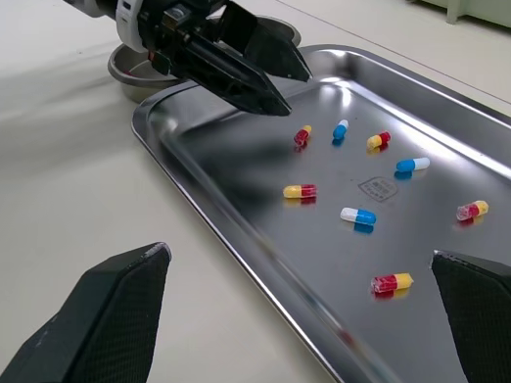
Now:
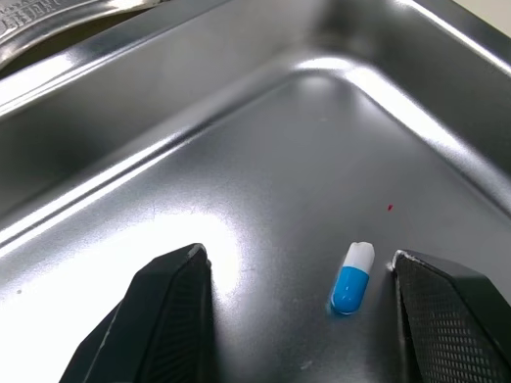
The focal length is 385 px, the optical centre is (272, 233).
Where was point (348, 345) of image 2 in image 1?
[343, 139]
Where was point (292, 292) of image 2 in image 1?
[324, 129]
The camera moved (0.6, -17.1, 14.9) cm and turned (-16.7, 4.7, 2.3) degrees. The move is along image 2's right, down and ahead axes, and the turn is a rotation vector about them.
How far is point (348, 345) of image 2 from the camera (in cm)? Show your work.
Match in image 1: (343, 139)
Lens distortion: small
With the camera's turn undone = (343, 139) rotated by (16.7, -4.7, -2.3) degrees = (311, 6)
Disparity in y = 6 - 345 = -339 px
Pixels from centre = 6 - 233 = -227 px
Depth = (focal length * move down - pixels from centre * move ahead) / disparity = (385 * (-17.1) - (-227) * 14.9) / (-339) = (-6583.5 - (-3382.3)) / (-339) = -3201.2 / (-339) = 9.4 cm
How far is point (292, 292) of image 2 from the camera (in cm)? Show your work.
Match in image 1: (324, 129)
Lens distortion: small
With the camera's turn undone = (324, 129) rotated by (16.7, -4.7, -2.3) degrees = (290, -6)
Disparity in y = -6 - 292 = -298 px
Pixels from centre = -6 - 233 = -239 px
Depth = (focal length * move down - pixels from centre * move ahead) / disparity = (385 * (-17.1) - (-239) * 14.9) / (-298) = (-6583.5 - (-3561.1)) / (-298) = -3022.4 / (-298) = 10.1 cm
